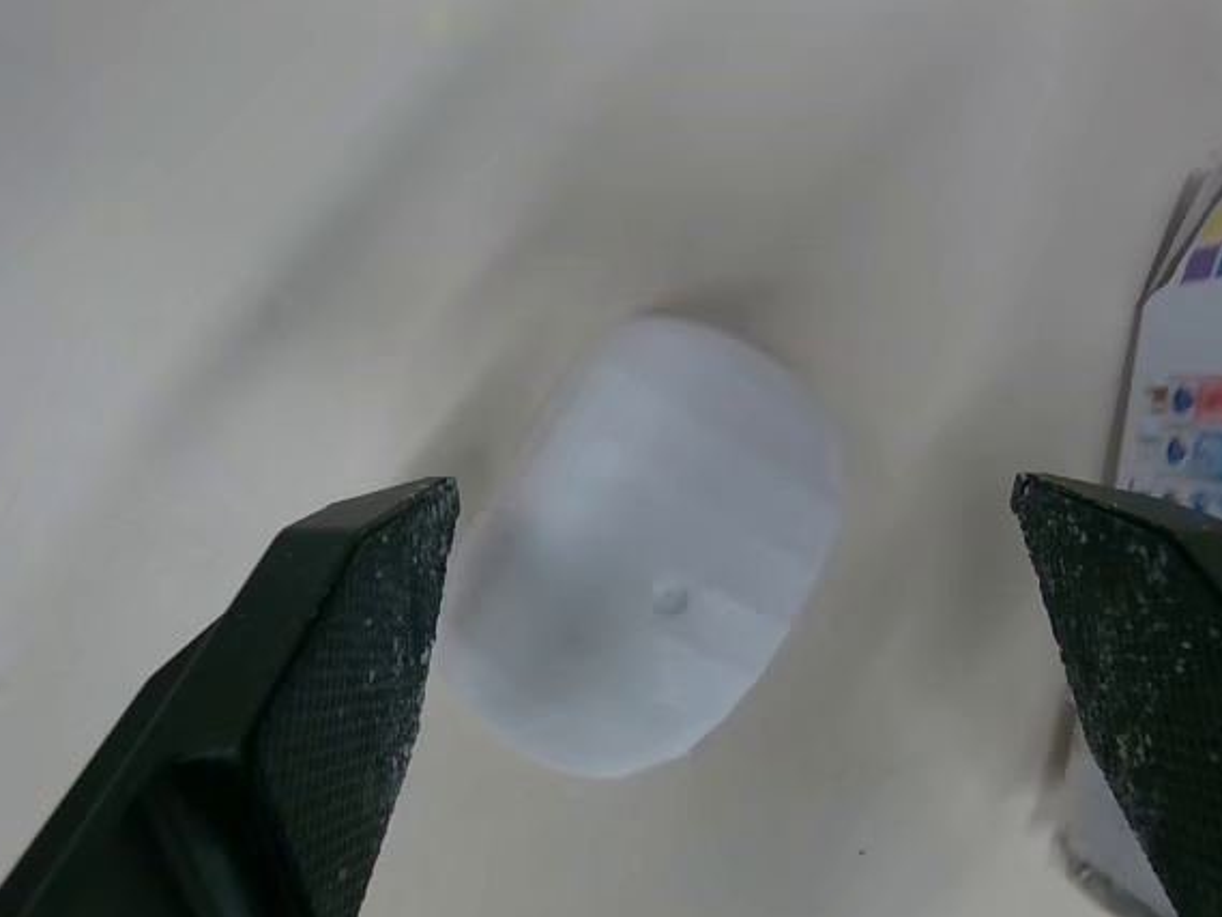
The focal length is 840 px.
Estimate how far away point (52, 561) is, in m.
0.10
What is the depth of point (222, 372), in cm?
10.3
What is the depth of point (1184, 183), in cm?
13.0
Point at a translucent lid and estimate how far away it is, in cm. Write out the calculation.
Pixel: (643, 570)
Opposite edges: (535, 759), (759, 350)
Span in the image = √((759 − 535)² + (759 − 350)²) = 466 px
True span ≈ 5.8 cm
Distance = focal length × true span ÷ span in the image = 840 × 5.8 ÷ 466 = 10.5 cm
